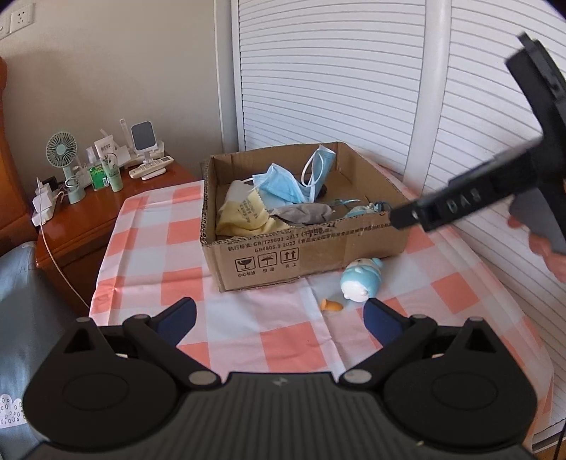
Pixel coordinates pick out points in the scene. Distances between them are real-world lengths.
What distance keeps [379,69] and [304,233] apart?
0.457 m

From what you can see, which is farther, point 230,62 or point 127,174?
point 230,62

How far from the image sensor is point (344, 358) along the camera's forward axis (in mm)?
236

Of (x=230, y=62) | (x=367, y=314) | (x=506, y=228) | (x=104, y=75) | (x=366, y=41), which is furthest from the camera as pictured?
(x=230, y=62)

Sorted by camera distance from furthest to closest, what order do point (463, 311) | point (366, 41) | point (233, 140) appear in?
point (233, 140) → point (366, 41) → point (463, 311)

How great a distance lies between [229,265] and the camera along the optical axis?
0.896ft

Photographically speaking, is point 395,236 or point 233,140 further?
point 233,140

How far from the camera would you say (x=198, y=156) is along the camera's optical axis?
40.72 inches

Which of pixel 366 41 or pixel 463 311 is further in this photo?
pixel 366 41

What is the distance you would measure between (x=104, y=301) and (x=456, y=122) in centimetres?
62.6

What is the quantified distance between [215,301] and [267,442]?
0.270 metres

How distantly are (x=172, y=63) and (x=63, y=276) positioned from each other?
0.782m

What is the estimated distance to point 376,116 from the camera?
1.767 feet

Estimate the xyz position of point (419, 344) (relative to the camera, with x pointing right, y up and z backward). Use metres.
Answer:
(0.045, -0.035, -0.071)

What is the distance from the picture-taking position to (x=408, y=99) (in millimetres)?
452

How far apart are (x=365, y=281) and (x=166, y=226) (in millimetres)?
316

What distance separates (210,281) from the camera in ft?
1.043

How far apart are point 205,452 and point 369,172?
0.418 metres

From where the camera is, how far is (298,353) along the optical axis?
9.60 inches

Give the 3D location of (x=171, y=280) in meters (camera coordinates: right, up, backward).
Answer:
(-0.140, -0.057, -0.318)

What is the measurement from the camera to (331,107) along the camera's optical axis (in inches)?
24.81

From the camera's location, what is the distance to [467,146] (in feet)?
1.208

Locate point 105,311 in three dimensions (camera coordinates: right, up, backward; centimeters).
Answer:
(-22.1, -9.5, -27.0)
